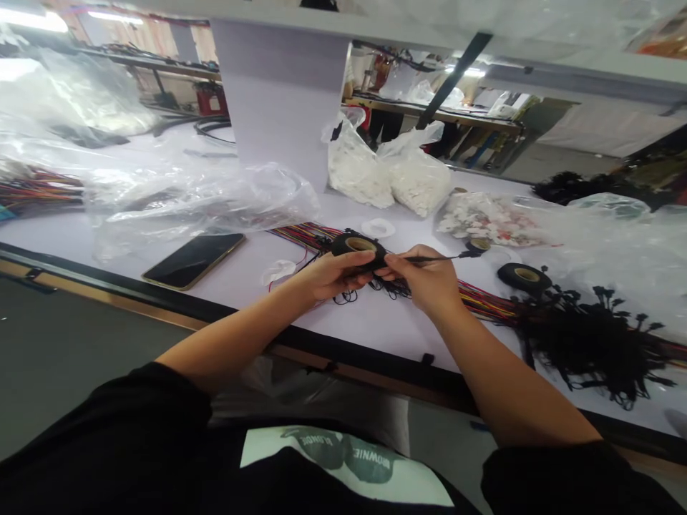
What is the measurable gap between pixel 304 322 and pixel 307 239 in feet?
0.69

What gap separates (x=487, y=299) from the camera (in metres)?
0.40

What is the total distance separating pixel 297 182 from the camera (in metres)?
0.47

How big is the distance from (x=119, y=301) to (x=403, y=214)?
1.926ft

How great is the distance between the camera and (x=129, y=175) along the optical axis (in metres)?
0.41

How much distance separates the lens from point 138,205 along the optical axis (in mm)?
382

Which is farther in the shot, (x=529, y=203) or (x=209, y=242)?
(x=529, y=203)

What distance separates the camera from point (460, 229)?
1.695 feet

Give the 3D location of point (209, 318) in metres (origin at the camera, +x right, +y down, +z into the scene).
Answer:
(-0.194, 0.116, 0.315)

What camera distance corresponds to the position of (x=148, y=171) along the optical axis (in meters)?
0.43

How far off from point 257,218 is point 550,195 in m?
0.87

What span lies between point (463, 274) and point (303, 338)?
35.0 centimetres

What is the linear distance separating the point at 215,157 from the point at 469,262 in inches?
27.12

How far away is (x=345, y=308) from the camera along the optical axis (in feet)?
1.12

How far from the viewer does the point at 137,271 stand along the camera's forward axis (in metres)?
0.32

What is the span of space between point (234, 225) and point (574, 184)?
3.266 feet

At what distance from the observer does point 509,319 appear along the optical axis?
379 mm

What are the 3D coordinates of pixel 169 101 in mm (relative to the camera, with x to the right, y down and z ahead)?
(-1994, -2371, 2440)

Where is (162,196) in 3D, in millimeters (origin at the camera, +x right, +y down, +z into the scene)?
(-349, -156, 411)
